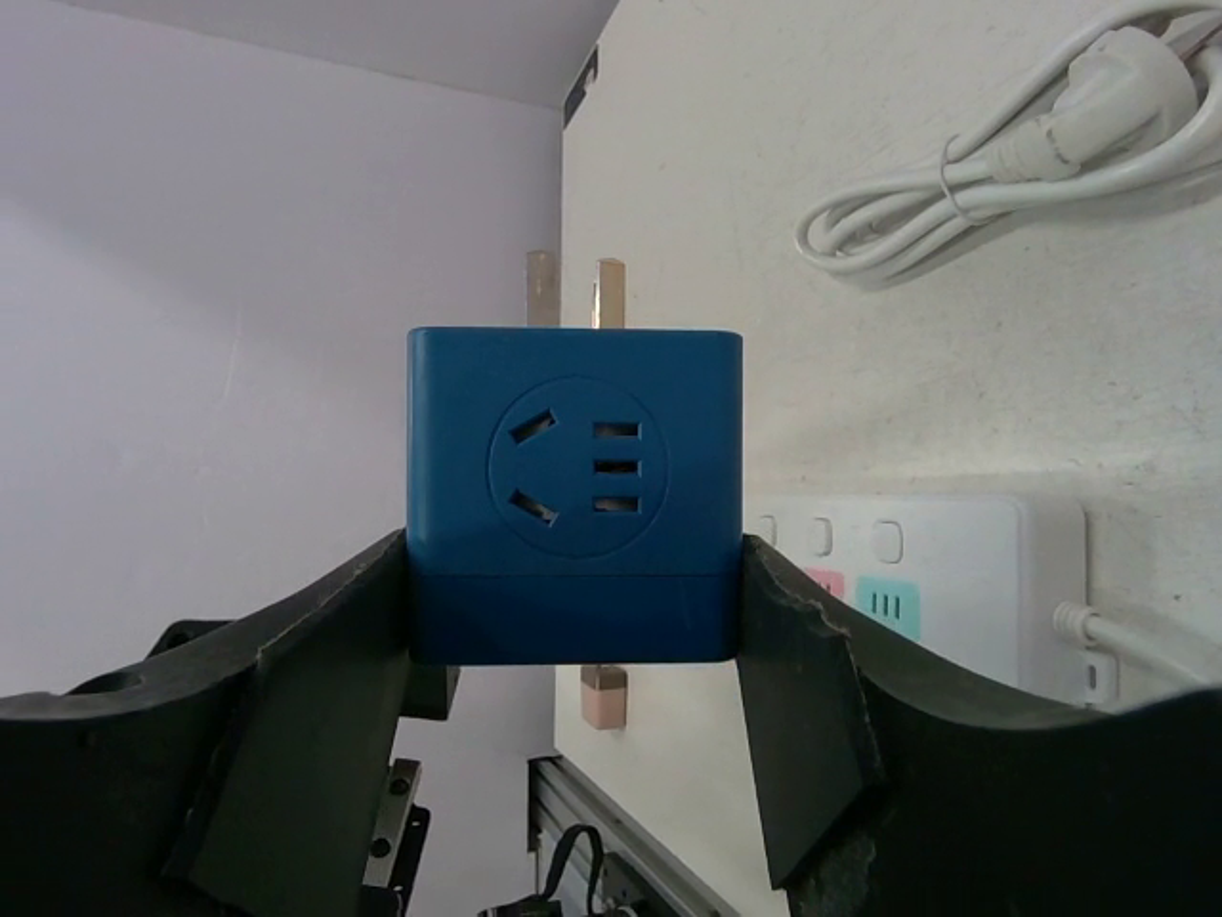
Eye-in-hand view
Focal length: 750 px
Input: Jaw opening for the blue plastic cube plug?
Output: The estimated width of the blue plastic cube plug is 0.057 meters.
Input: Out of the blue plastic cube plug and the white power strip, which one is the farther away?
Output: From the camera's viewpoint, the farther of the blue plastic cube plug and the white power strip is the white power strip.
Input: If I drew a straight line from the white power strip near [917, 574] to the blue plastic cube plug near [573, 497], how long would it be?
Output: Measured in 3D, the distance from the white power strip to the blue plastic cube plug is 0.184 meters.
